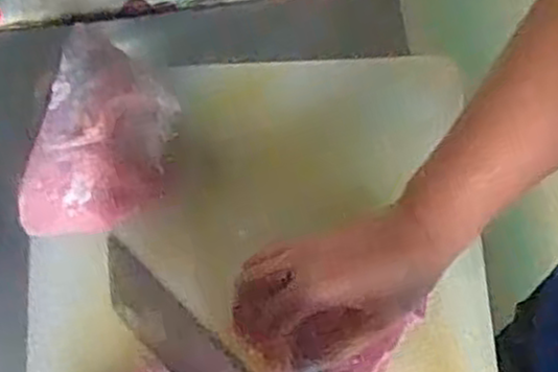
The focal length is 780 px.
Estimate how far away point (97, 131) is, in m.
0.501
